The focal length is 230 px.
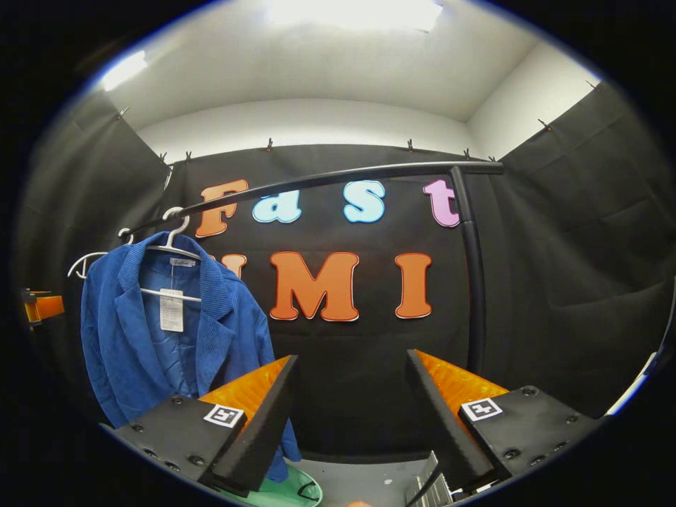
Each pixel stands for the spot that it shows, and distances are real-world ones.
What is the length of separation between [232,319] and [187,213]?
10.43 inches

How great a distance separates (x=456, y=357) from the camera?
2.807 feet

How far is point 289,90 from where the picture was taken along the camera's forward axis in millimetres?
1794

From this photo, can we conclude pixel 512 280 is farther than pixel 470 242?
Yes

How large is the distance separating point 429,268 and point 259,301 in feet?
2.51

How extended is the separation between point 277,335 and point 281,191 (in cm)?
78.2

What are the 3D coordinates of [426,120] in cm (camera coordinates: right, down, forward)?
(112.3, -198.7, 230.9)

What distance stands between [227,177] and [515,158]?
70.32 inches

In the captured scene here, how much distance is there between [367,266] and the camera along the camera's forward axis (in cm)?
96.7

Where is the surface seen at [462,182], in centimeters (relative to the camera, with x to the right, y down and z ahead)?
(14.5, -9.6, 22.4)

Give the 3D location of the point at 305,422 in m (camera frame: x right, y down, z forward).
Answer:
(-0.173, 0.927, 0.804)

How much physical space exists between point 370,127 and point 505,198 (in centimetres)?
171.6

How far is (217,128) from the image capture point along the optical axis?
162.2 cm

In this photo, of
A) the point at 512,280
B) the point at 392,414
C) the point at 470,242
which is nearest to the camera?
the point at 470,242

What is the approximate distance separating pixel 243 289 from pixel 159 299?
0.677ft

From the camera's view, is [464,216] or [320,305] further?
[320,305]

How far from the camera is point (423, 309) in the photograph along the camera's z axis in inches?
36.08

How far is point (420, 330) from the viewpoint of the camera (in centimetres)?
90.0

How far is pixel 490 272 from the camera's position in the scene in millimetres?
965

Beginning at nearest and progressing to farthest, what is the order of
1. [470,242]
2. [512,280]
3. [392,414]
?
[470,242] → [392,414] → [512,280]

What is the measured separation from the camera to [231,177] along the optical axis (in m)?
1.05

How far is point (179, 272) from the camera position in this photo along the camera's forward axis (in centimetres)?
40.1

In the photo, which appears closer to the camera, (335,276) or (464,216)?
(464,216)
